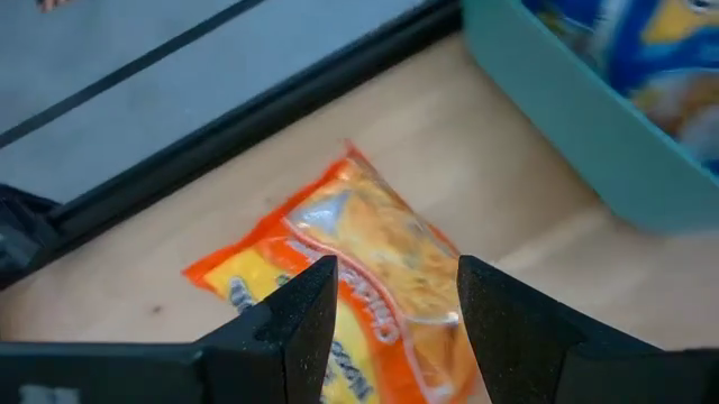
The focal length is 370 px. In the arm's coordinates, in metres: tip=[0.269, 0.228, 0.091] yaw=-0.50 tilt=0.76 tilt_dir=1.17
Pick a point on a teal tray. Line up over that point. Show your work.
Teal tray: pixel (584, 124)
Where the gripper would land: (398, 303)
Offset right in the image ≈ 0.096 m
Offset up in the image ≈ 0.082 m
Image right, in the arm's axes = (cos(yaw), sin(yaw)) = (cos(-0.50), sin(-0.50)) = (0.878, -0.479)
Image up, in the arm's axes = (-sin(yaw), cos(yaw)) = (0.479, 0.878)
Move = offset right * image right + offset up * image up = 0.096 * (0.878, -0.479) + 0.082 * (0.479, 0.878) = (0.124, 0.026) m
Target = tip + move = (0.269, 0.228) + (0.124, 0.026) = (0.393, 0.254) m
Distance to move = sqrt(0.124^2 + 0.026^2) = 0.127 m
Lined up to begin with (within 0.02 m)? 0.127 >= 0.02, so no
